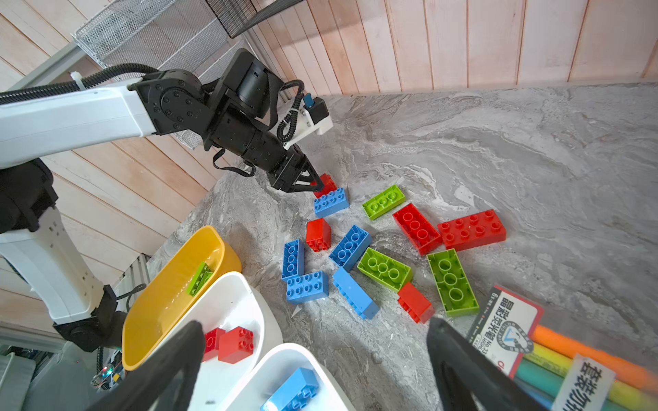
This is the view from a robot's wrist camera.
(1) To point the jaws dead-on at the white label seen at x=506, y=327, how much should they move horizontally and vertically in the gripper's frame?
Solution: right: 7.2 inches, then down: 4.3 inches
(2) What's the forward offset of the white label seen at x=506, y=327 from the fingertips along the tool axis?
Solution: 3.1 inches
